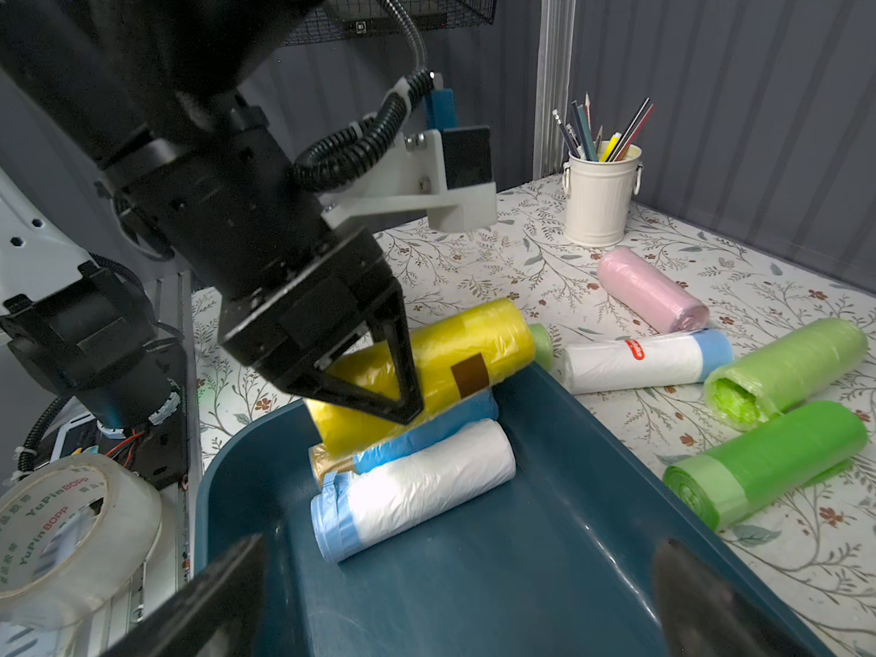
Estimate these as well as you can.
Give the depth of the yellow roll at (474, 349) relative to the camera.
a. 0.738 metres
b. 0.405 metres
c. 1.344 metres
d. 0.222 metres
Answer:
d
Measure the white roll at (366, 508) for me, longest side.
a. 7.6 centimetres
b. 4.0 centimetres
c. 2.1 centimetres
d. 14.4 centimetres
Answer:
d
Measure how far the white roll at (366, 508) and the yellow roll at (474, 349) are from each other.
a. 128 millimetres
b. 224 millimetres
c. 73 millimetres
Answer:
a
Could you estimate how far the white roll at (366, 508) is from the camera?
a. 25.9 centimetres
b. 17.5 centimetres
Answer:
a
